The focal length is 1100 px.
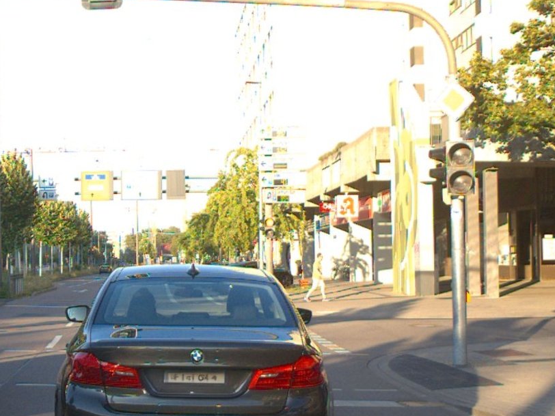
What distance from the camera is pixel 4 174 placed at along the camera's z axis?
169 ft

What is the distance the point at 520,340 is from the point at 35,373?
9.23 metres

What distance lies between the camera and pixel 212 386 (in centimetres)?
644

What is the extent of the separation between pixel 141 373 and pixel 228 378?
1.91ft

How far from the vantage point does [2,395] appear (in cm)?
1172

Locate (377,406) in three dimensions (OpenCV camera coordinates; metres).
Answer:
(1.04, 1.99, 11.75)

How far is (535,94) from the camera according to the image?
111 ft

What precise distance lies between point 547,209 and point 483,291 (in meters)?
9.95

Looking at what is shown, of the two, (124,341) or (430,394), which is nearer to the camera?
(124,341)

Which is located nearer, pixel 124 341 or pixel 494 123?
pixel 124 341

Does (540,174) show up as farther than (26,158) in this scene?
No

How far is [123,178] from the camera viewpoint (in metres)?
74.2

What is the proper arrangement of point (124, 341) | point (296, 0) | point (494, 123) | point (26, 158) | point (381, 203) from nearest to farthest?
point (124, 341)
point (296, 0)
point (494, 123)
point (381, 203)
point (26, 158)

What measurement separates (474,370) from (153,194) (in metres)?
60.5

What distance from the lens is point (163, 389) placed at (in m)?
6.46

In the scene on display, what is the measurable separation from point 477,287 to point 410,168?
539 cm

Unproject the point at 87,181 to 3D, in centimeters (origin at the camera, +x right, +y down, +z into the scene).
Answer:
(-1282, -173, 7395)

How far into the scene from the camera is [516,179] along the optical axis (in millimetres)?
52042

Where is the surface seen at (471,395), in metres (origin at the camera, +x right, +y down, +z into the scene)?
(2.14, 2.00, 12.63)

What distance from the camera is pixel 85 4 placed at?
53.4 feet

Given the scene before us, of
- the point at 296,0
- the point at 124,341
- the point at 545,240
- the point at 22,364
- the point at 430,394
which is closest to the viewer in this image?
the point at 124,341

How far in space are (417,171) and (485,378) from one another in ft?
91.9

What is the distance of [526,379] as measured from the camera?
549 inches
